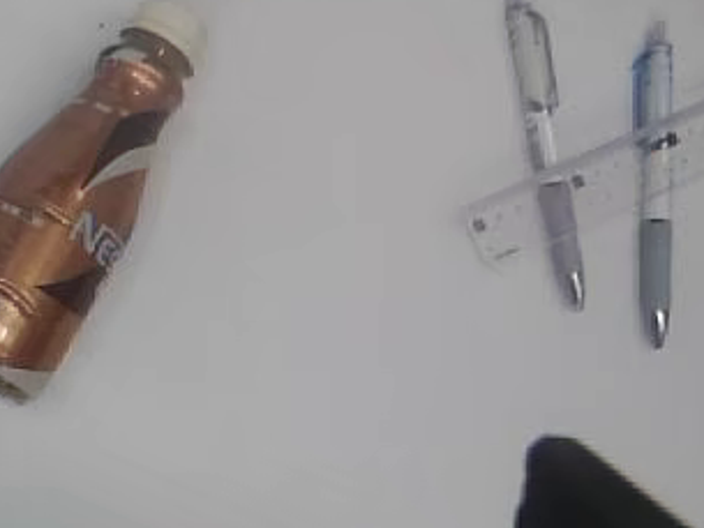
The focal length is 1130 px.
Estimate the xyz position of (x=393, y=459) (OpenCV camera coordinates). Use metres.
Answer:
(0.016, 0.079, 0.468)

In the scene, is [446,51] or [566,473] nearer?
[566,473]

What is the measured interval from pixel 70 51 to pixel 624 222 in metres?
0.250

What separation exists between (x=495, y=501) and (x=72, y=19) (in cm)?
26.5

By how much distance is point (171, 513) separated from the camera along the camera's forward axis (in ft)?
1.445

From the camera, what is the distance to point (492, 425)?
1.579 feet

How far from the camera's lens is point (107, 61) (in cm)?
42.5

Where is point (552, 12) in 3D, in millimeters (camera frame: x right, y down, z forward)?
(90, -114, 525)

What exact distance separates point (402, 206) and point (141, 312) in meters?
0.120

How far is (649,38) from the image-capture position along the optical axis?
535mm

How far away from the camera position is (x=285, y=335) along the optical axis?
1.524 feet

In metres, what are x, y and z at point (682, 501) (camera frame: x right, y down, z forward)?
(0.135, 0.098, 0.498)

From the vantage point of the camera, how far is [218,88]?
0.476 meters

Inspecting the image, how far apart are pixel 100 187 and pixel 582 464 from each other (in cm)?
31.2

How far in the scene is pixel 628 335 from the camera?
0.505 m

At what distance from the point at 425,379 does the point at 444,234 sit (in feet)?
0.205

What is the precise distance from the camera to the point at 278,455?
0.455m

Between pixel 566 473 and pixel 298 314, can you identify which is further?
pixel 298 314

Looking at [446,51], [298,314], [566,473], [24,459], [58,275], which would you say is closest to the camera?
[566,473]

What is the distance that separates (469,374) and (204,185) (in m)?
0.135

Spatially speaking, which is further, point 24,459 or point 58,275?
point 24,459

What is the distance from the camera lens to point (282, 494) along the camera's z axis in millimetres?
453

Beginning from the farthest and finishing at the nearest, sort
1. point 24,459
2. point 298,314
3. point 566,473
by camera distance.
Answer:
point 298,314
point 24,459
point 566,473
